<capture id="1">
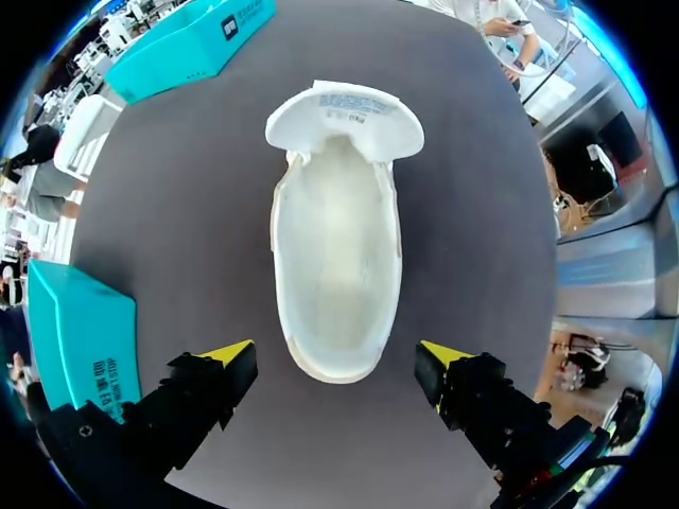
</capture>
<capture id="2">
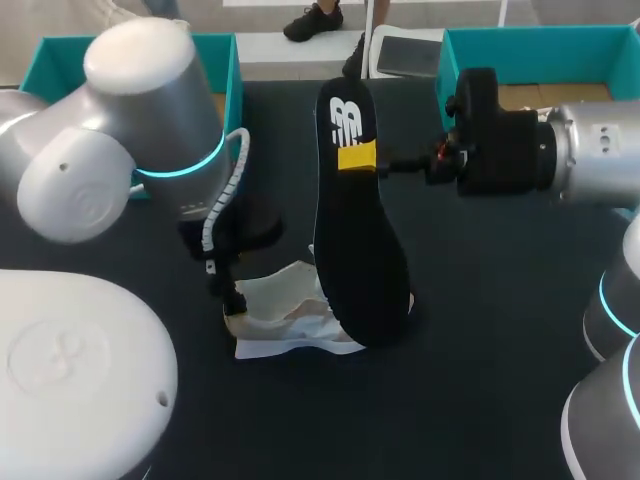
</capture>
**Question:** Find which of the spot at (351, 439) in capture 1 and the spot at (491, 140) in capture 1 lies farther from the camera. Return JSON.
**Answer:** {"answer": "spot at (491, 140) in capture 1"}

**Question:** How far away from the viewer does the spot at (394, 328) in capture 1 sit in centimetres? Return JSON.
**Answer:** {"answer_cm": 22.7}

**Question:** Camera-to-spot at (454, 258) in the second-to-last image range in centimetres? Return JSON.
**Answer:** {"answer_cm": 23.8}

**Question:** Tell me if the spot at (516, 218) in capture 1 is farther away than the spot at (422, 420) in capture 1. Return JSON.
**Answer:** {"answer": true}

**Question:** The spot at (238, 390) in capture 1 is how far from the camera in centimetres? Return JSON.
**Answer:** {"answer_cm": 8.0}

